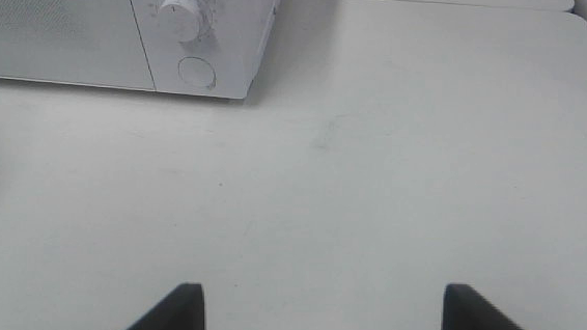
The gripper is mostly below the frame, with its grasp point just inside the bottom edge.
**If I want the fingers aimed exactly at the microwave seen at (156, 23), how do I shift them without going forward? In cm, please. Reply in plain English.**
14.4 centimetres left and 4.0 centimetres up in the end effector's frame.

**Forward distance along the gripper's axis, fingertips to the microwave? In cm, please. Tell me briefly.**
Approx. 39.0 centimetres.

